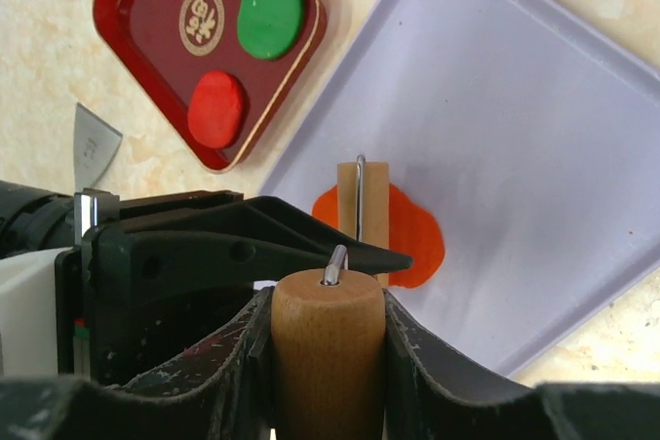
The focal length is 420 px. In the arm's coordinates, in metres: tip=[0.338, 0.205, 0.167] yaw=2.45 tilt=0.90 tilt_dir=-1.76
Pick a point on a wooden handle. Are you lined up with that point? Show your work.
Wooden handle: pixel (326, 317)
Where the gripper would land if lowered straight down: (449, 246)
Gap right in the picture ≈ 0.026 m, ignoring height (the point only appears left of the landing spot because of the viewpoint)
Gap up in the picture ≈ 0.007 m, ignoring height (the point only appears below the landing spot because of the viewpoint)
Picture right, in the arm's axes = (cos(yaw), sin(yaw)) = (cos(2.45), sin(2.45)) = (-0.770, 0.638)
Picture up, in the arm's axes = (-sin(yaw), cos(yaw)) = (-0.638, -0.770)
Move = gap right × picture right + gap up × picture up = 0.026 × (-0.770, 0.638) + 0.007 × (-0.638, -0.770) = (-0.024, 0.011) m
New position = tip + move = (0.338, 0.205) + (-0.024, 0.011) = (0.314, 0.216) m
Distance to move = √((-0.024)² + 0.011²) = 0.026 m
Lined up (within 0.02 m)? 0.026 ≥ 0.02, so no
